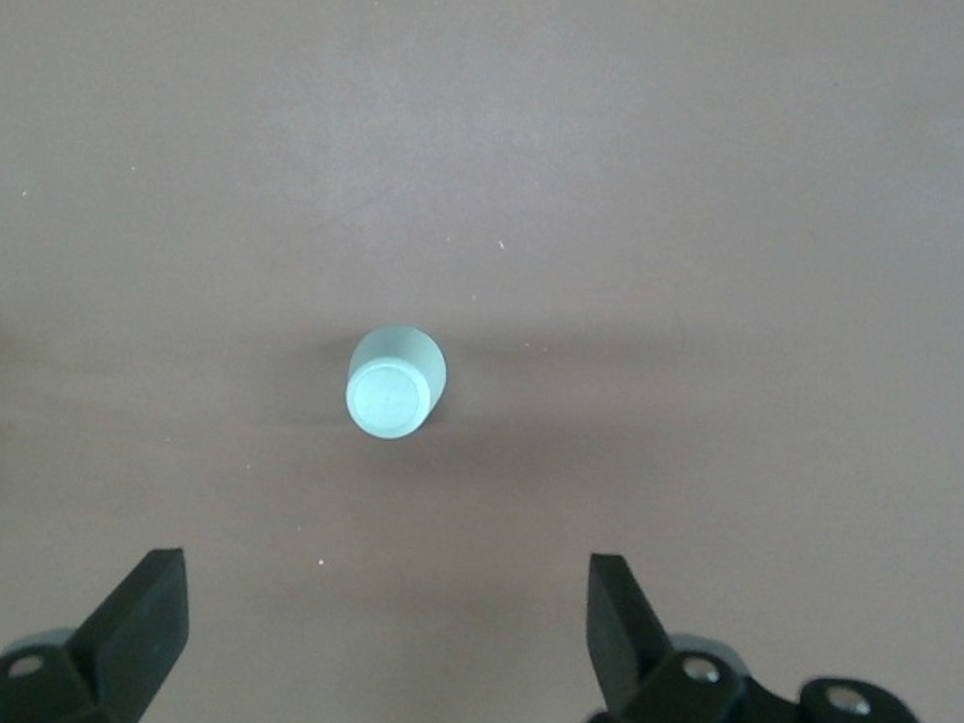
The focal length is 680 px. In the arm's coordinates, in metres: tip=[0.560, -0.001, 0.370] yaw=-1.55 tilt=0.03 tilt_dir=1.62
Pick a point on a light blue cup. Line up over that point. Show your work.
Light blue cup: at (397, 367)
Spot straight below the gripper: (435, 343)
Offset right in the image ≈ -0.023 m
Offset up in the image ≈ -0.004 m
Image right, in the arm's axes = (cos(yaw), sin(yaw)) = (cos(-1.55), sin(-1.55)) = (0.021, -1.000)
Image up, in the arm's axes = (-sin(yaw), cos(yaw)) = (1.000, 0.021)
Move = offset right × image right + offset up × image up = -0.023 × (0.021, -1.000) + (-0.004) × (1.000, 0.021) = (-0.004, 0.023) m
New position = tip + move = (0.560, -0.001) + (-0.004, 0.023) = (0.556, 0.022) m
Distance to move = √((-0.004)² + 0.023²) = 0.023 m
Lined up before moving (within 0.02 m)? 0.023 ≥ 0.02, so no
